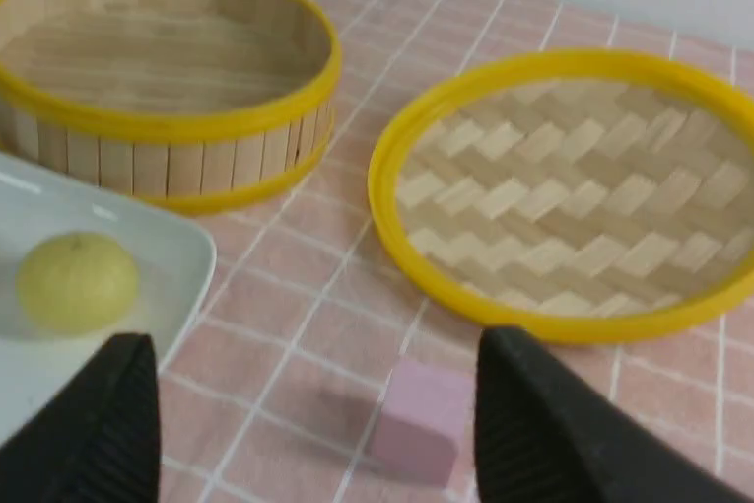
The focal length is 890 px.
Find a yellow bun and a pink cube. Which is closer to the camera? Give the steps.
Yellow bun: pixel (77, 282), depth ≈ 40.0 cm
Pink cube: pixel (419, 432), depth ≈ 36.1 cm
Compare the depths: 36.1 < 40.0
Closer: pink cube
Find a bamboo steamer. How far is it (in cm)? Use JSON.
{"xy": [161, 57], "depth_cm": 60.0}
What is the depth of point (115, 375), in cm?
10.1
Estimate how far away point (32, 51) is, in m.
0.588
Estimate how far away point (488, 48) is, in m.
0.706
